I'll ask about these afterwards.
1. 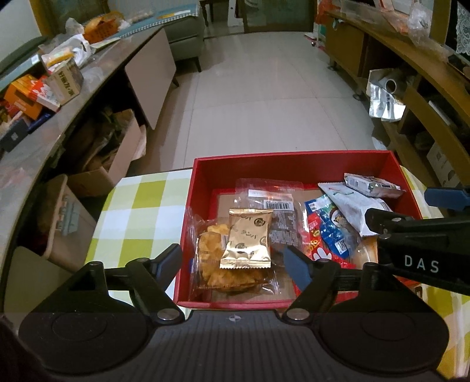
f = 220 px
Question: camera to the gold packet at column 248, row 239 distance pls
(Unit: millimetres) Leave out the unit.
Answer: 222

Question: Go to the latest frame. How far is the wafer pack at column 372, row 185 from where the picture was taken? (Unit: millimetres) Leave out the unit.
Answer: 227

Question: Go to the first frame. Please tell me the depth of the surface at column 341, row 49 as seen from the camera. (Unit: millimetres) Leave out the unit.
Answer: 838

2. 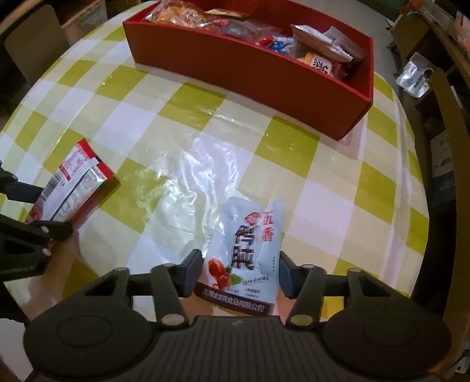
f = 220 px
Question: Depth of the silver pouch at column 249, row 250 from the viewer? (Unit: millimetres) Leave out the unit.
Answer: 141

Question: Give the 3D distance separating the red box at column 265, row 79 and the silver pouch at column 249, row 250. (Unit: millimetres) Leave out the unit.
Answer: 160

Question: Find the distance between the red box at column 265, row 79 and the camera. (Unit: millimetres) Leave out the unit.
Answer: 188

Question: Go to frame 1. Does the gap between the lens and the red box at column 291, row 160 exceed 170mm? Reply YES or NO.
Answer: YES

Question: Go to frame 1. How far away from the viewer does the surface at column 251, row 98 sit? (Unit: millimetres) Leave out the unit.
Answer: 953

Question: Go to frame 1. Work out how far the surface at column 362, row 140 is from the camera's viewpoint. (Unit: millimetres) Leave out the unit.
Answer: 726

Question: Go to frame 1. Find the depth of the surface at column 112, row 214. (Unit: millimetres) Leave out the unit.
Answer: 337

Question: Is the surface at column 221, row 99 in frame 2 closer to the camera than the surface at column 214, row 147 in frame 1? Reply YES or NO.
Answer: YES

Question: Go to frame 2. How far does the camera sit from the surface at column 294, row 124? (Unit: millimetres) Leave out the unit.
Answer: 216

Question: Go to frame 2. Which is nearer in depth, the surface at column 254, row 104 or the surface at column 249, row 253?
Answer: surface at column 249, row 253

